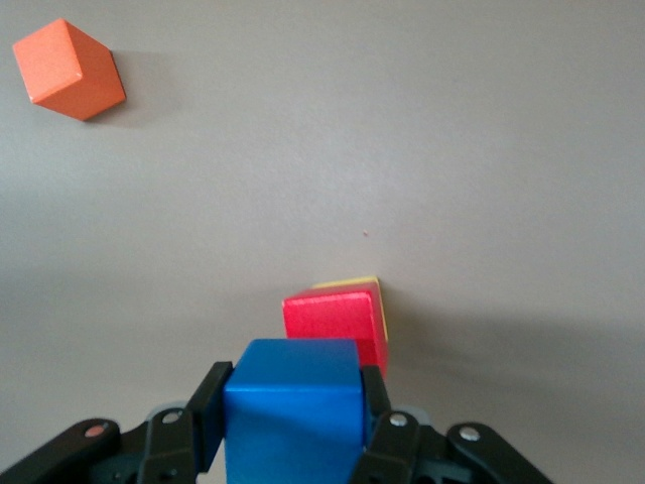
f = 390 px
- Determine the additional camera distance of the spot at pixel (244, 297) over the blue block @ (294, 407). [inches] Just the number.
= 7.2
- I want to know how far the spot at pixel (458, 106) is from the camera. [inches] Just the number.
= 11.2
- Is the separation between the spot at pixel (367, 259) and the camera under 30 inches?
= yes
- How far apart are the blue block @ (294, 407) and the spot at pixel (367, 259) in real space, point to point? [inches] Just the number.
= 6.8
